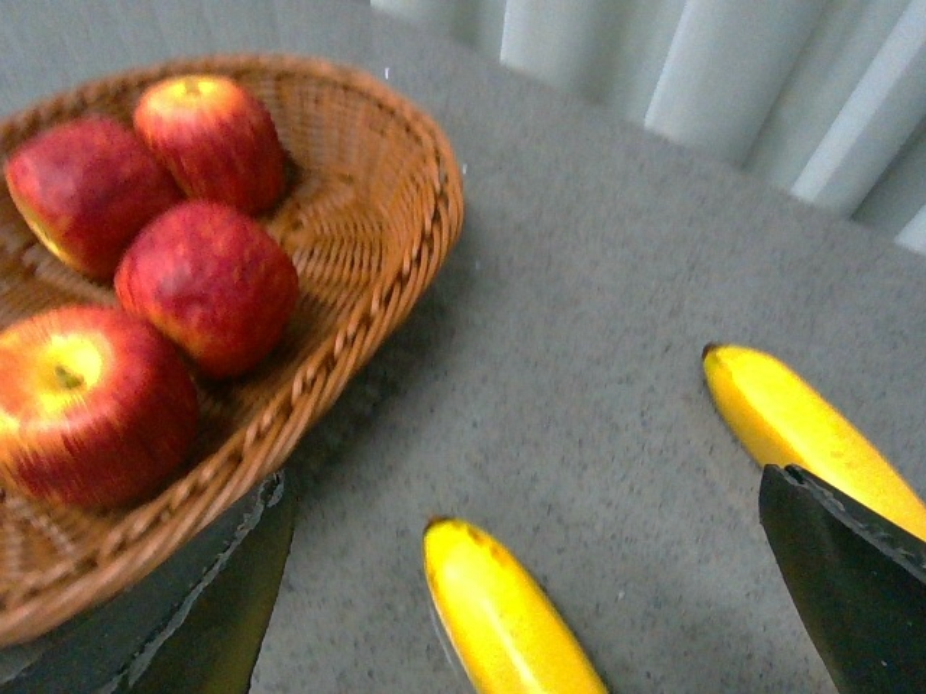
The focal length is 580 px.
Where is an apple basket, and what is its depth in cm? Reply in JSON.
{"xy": [368, 217], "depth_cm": 34.3}
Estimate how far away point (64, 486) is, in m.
0.191
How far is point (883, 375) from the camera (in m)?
0.316
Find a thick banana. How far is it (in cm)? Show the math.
Location: (515, 647)
Edge pixels: (454, 647), (541, 592)
Size in the image = √((541 - 454)² + (647 - 592)²) = 103 px
Physical size ≈ 3.5 cm
Distance from the camera = focal length · physical size / size in the image = 580 · 3.5 / 103 = 19.7 cm
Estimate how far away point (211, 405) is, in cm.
26.0
